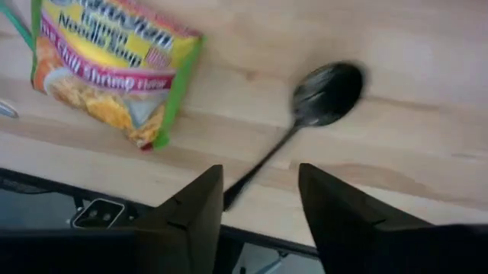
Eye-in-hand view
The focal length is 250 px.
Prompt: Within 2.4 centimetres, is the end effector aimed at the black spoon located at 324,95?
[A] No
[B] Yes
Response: A

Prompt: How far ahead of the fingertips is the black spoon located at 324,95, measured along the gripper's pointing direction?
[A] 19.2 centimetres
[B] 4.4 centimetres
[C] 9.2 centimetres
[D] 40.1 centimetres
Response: C

